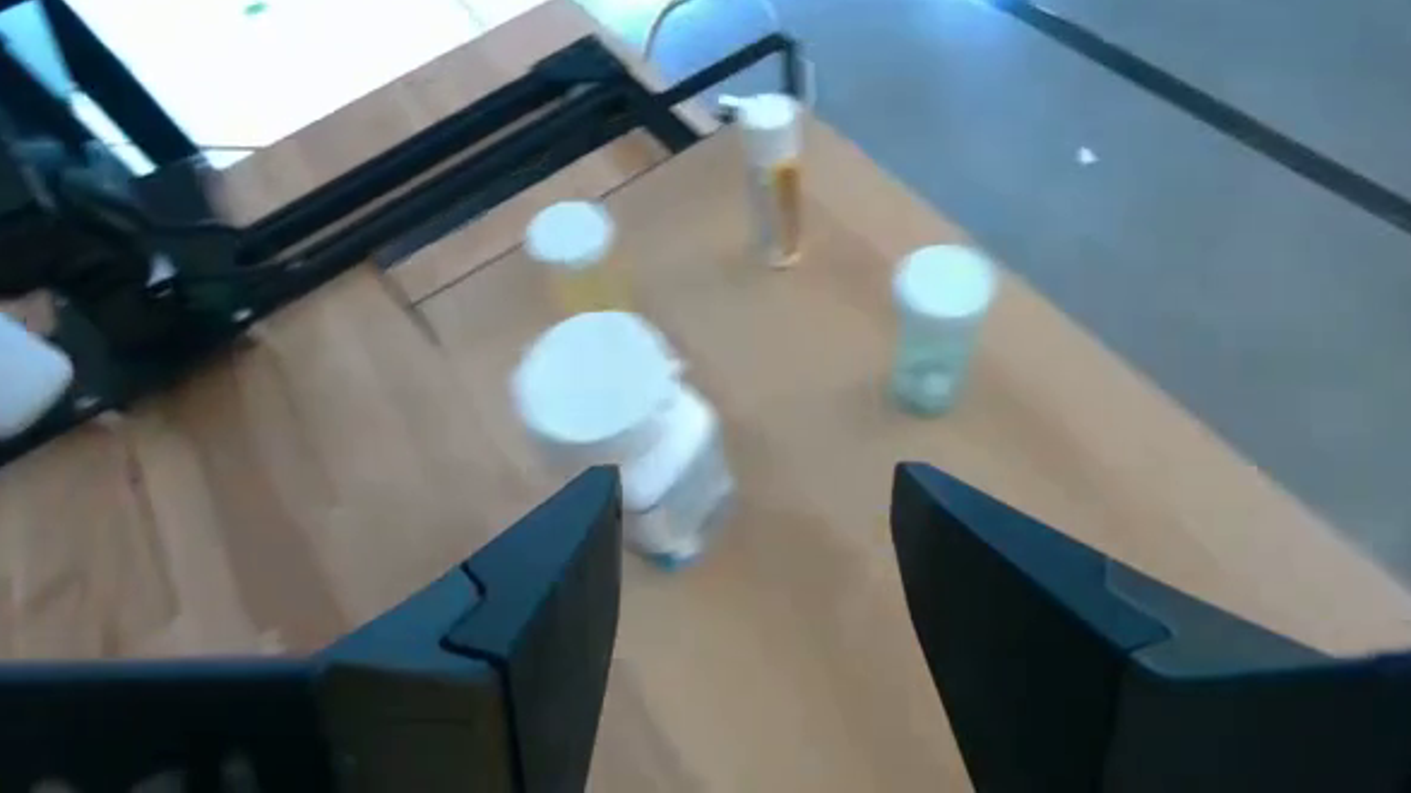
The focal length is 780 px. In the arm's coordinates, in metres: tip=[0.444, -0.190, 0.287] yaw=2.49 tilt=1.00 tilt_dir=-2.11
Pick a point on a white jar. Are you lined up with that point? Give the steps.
White jar: at (609, 404)
Spot straight below the gripper: (813, 715)
Gap right in the picture ≈ -0.042 m
Gap up in the picture ≈ 0.055 m
Picture right, in the arm's axes = (cos(yaw), sin(yaw)) = (cos(2.49), sin(2.49)) = (-0.795, 0.606)
Picture up, in the arm's axes = (-sin(yaw), cos(yaw)) = (-0.606, -0.795)
Move = gap right × picture right + gap up × picture up = -0.042 × (-0.795, 0.606) + 0.055 × (-0.606, -0.795) = (0.000, -0.069) m
Target = tip + move = (0.444, -0.190) + (0.000, -0.069) = (0.444, -0.259) m
Distance to move = √(0.000² + (-0.069)²) = 0.069 m
Lined up (within 0.02 m)? 0.069 ≥ 0.02, so no
